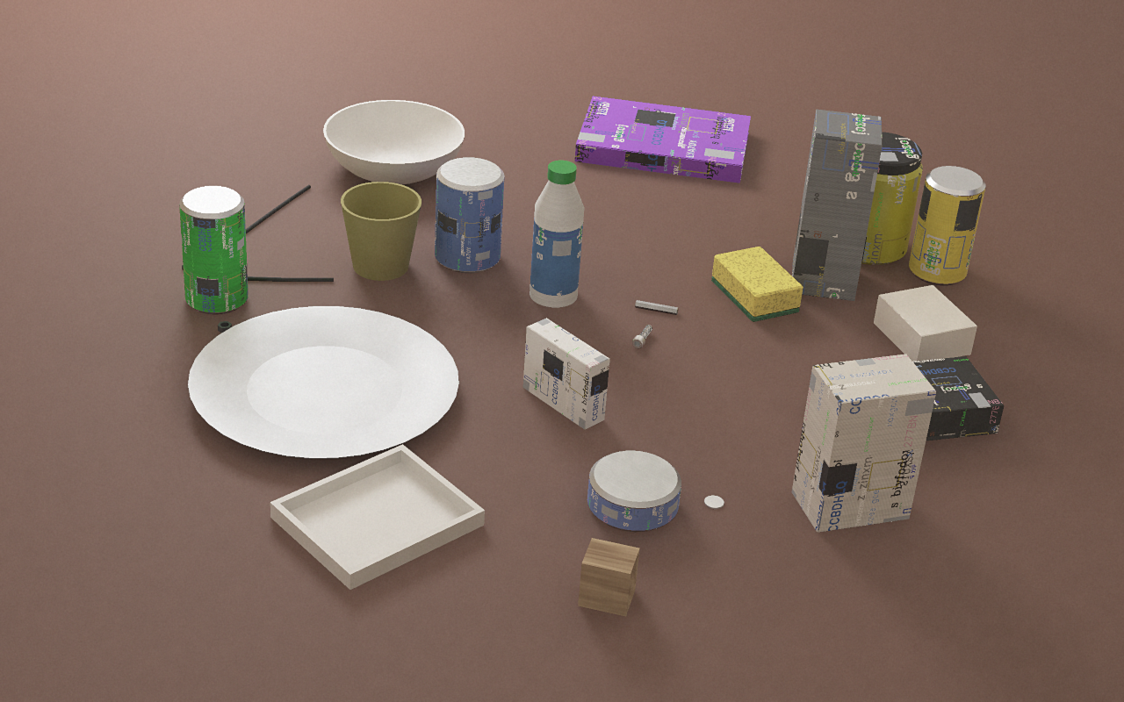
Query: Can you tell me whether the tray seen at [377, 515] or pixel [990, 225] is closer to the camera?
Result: tray seen at [377, 515]
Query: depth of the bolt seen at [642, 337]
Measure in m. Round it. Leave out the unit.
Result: 1.9
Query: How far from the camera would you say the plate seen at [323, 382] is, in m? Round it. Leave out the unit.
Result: 1.8
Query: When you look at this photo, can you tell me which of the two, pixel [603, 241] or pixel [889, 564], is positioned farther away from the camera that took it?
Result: pixel [603, 241]
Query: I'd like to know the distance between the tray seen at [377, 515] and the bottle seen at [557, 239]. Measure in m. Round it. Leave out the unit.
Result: 0.4
